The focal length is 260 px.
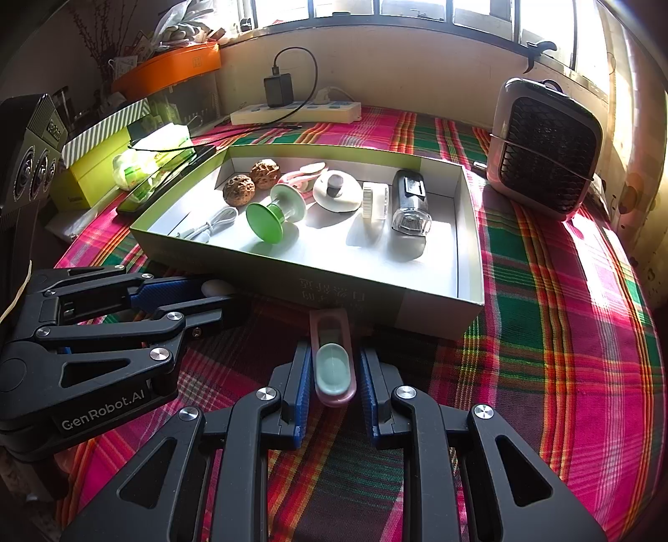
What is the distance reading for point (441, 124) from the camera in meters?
0.379

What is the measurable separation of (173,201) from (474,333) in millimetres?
253

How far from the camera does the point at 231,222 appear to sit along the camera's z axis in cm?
20.0

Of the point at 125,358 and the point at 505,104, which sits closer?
the point at 125,358

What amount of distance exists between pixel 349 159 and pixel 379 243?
0.094 m

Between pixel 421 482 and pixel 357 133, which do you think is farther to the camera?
pixel 357 133

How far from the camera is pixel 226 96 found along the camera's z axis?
490 mm

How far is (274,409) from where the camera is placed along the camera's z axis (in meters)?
0.074

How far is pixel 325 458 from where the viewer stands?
0.095 m

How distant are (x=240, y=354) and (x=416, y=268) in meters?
0.118

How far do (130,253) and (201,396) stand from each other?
0.174 m

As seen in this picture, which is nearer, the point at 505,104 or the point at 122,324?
the point at 122,324

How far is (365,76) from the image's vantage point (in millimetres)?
398

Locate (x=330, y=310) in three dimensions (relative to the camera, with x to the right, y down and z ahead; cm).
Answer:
(-0.1, 1.5, 12.3)

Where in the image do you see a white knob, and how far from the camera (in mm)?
[215, 288], 134 mm

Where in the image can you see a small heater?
[546, 149]

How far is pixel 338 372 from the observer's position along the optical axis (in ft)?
0.329

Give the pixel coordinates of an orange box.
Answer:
[170, 66]

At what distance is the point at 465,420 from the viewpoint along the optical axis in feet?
0.220

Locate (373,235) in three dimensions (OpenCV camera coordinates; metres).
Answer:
(0.030, -0.031, 0.180)
